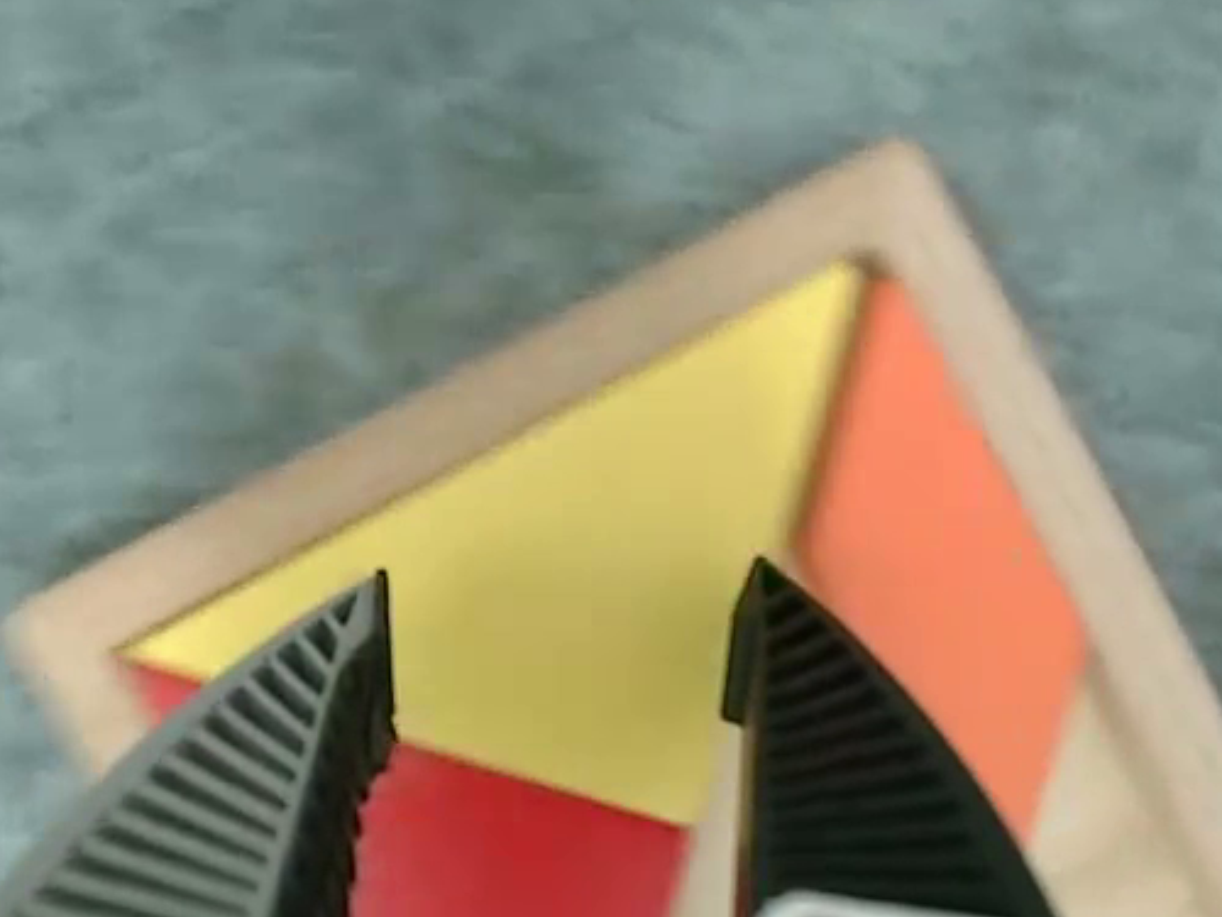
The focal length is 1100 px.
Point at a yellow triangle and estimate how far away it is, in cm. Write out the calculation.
Pixel: (565, 573)
Opposite edges: (489, 456), (684, 820)
Size in the image = √((684 − 489)² + (820 − 456)²) = 413 px
Actual size ≈ 5.0 cm
Distance from the camera = focal length × actual size / size in the image = 1100 × 5.0 / 413 = 13.3 cm
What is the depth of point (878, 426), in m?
0.131
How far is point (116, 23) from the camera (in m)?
0.140
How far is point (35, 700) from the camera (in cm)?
14.1
